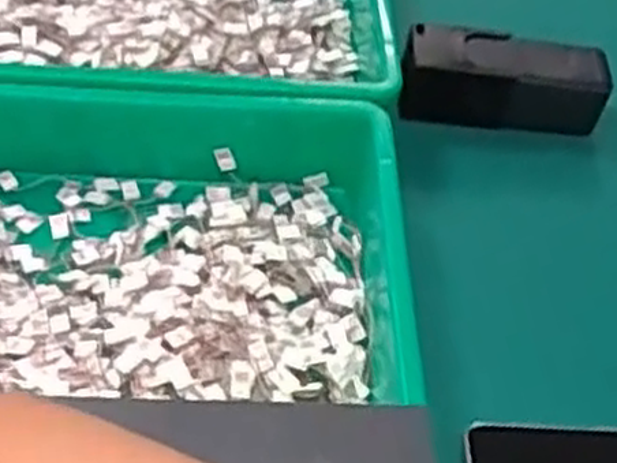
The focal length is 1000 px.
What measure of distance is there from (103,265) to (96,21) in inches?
8.71

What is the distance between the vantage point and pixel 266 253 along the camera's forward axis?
69.1 centimetres

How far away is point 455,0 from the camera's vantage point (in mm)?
949

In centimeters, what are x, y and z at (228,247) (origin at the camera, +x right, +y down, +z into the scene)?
(-5.5, 1.1, 68.7)

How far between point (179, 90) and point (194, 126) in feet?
0.09

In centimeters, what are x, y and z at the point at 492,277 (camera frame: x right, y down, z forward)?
(12.8, 3.3, 72.0)

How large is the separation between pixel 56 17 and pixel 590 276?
446mm

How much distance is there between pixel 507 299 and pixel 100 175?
0.30 metres

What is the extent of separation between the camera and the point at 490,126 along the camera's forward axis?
84.0cm

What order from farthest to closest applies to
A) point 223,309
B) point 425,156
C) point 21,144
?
1. point 425,156
2. point 21,144
3. point 223,309

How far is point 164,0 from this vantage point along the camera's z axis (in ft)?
2.67

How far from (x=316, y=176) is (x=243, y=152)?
57 millimetres

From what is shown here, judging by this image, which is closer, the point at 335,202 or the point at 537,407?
the point at 537,407

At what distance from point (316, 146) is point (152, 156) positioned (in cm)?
11.9

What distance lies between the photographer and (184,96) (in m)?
0.71

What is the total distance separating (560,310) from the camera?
70.2cm

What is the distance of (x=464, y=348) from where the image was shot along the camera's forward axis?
2.209ft

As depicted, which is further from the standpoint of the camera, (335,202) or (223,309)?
(335,202)

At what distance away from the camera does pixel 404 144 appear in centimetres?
79.9

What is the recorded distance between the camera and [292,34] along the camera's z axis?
0.86 metres

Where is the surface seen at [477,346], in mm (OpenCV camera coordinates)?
(111, 76, 674)

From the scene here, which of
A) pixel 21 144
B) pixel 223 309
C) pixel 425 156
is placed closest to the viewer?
pixel 223 309

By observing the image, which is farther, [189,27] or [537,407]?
[189,27]
